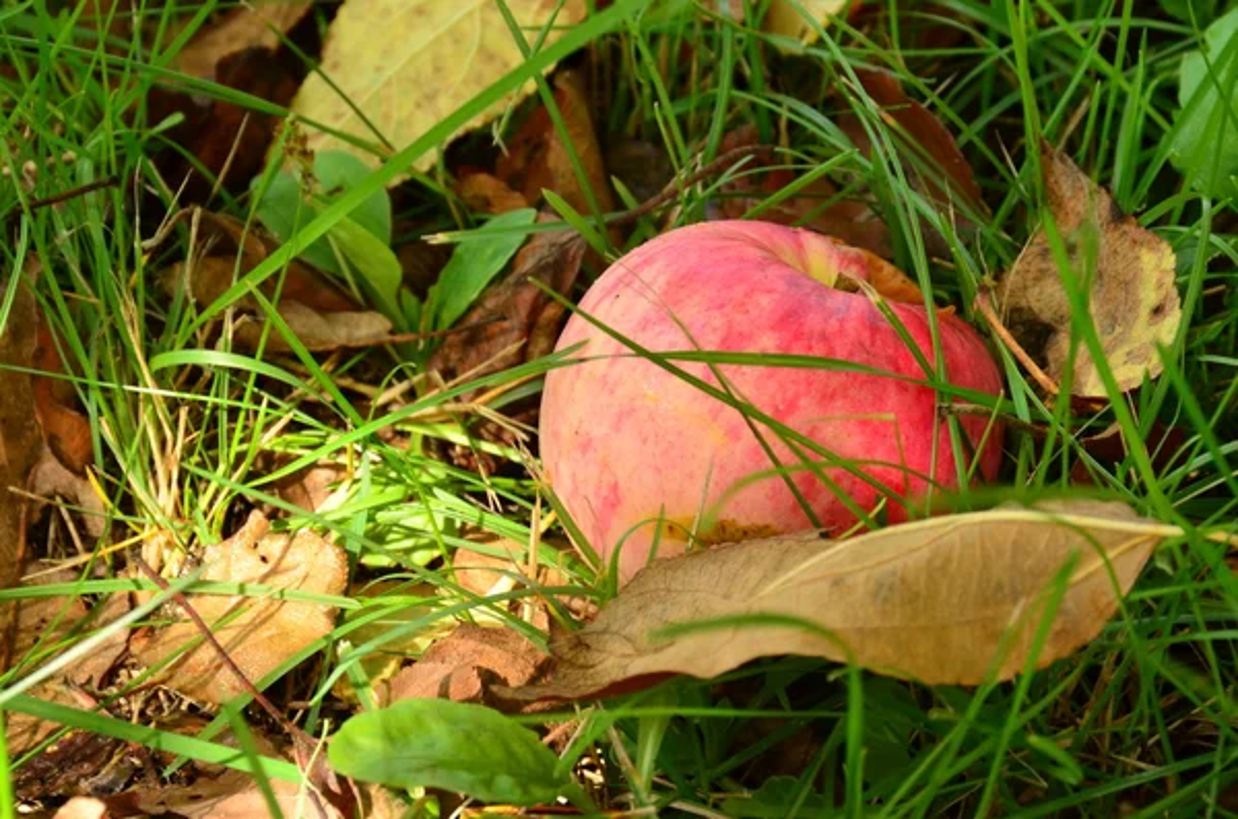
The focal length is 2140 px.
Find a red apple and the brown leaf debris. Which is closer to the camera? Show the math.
Red apple: at (702, 440), depth ≈ 33.4 cm
Brown leaf debris: at (871, 601), depth ≈ 29.8 cm
Comparison: 29.8 < 33.4
Closer to the camera: brown leaf debris
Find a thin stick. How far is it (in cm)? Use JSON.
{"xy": [219, 648], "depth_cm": 33.3}
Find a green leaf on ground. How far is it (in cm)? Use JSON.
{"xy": [448, 751], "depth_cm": 30.6}
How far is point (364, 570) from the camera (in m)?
0.385
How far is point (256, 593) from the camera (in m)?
0.360
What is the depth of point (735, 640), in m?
0.297
